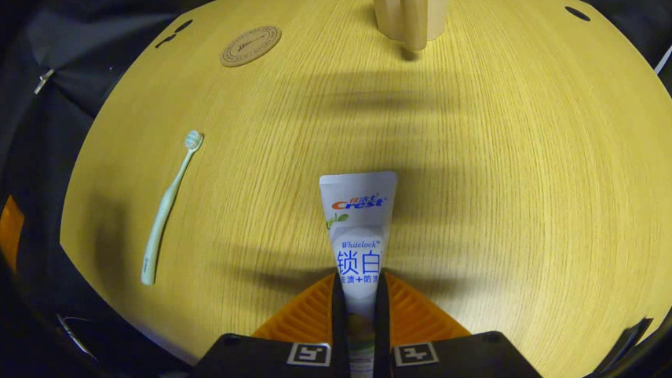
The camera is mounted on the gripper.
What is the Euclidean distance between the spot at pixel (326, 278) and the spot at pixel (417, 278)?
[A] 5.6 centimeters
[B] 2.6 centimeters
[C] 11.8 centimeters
[A] 5.6 centimeters
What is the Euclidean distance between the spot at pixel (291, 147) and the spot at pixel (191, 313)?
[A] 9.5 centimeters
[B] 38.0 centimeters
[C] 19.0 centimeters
[C] 19.0 centimeters
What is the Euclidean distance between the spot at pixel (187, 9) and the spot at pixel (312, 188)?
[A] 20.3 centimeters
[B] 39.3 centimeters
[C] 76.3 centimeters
[C] 76.3 centimeters
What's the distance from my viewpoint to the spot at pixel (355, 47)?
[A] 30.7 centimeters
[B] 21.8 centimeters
[B] 21.8 centimeters
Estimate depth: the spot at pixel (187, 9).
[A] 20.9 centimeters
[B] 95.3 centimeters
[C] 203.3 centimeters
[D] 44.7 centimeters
[D] 44.7 centimeters
